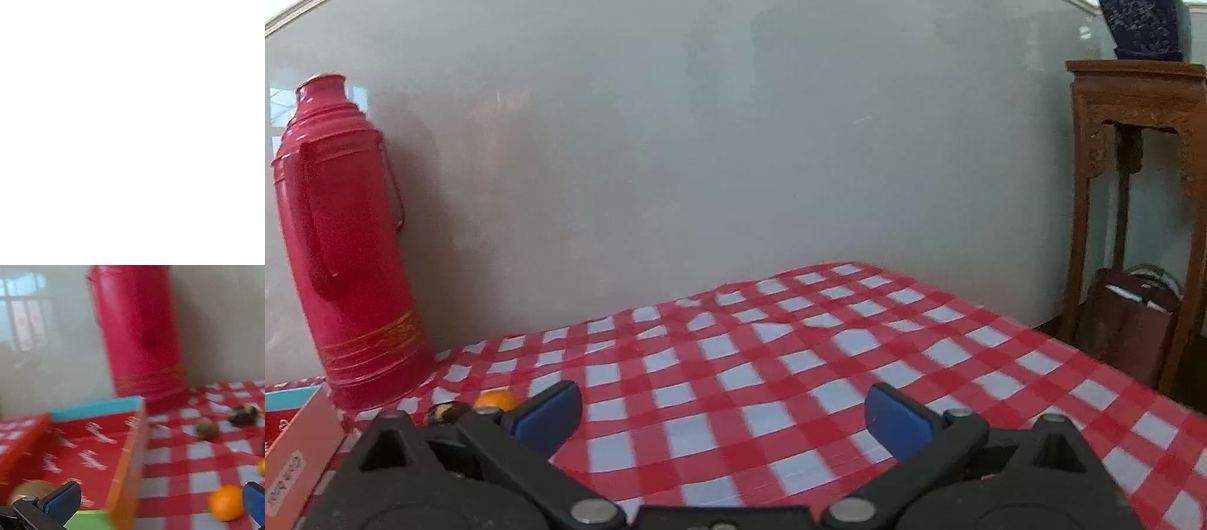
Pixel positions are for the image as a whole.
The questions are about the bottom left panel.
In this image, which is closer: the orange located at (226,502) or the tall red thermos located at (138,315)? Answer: the orange
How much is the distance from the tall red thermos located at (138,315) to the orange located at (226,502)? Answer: 29.8 cm
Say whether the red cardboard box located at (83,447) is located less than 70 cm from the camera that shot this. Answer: yes
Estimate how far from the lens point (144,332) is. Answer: 37.7 cm
